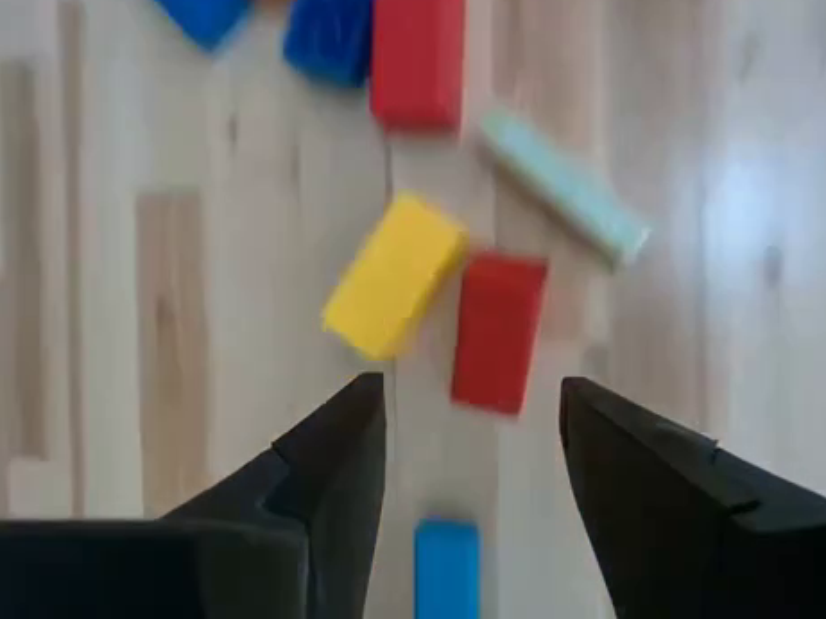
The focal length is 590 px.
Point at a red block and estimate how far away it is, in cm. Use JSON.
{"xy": [500, 329], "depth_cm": 22.3}
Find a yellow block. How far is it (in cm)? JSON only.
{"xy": [396, 273], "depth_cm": 21.8}
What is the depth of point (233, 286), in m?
0.270
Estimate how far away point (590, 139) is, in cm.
22.7
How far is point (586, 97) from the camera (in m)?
0.227
